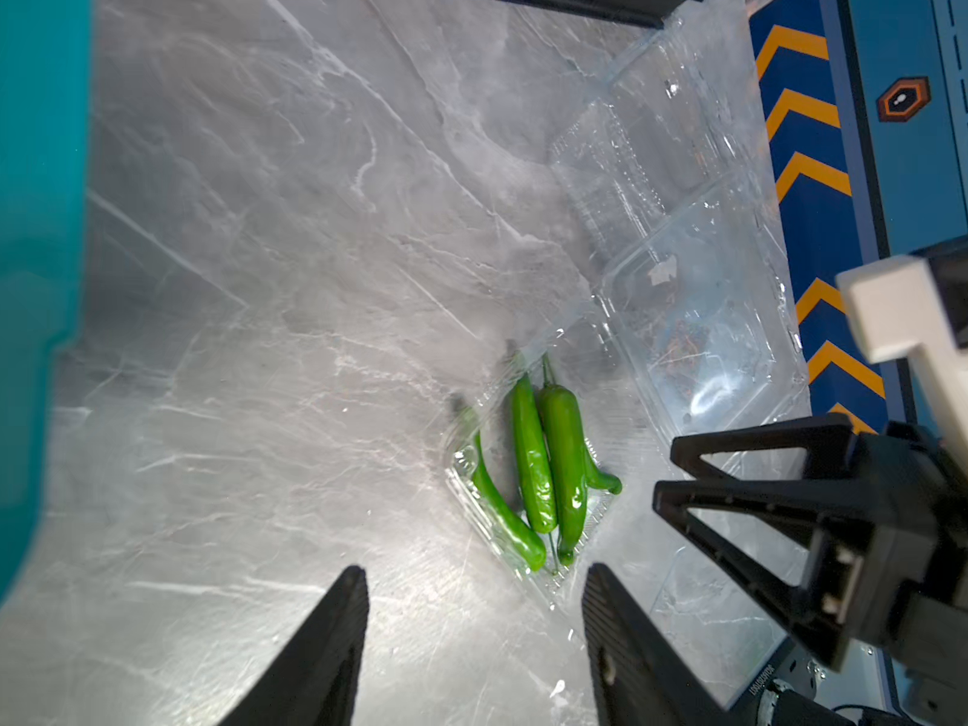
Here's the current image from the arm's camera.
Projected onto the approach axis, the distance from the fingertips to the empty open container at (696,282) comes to 13 in.
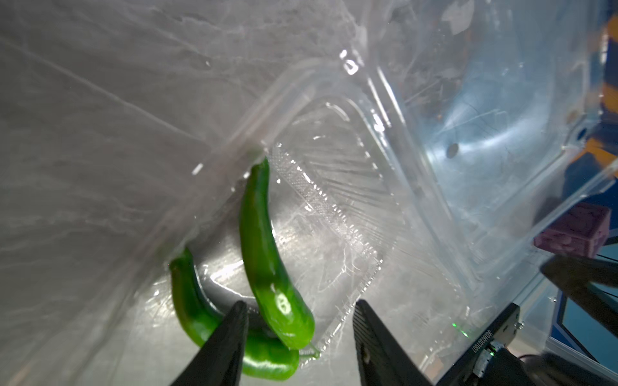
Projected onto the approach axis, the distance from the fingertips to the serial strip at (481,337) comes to 5 in.
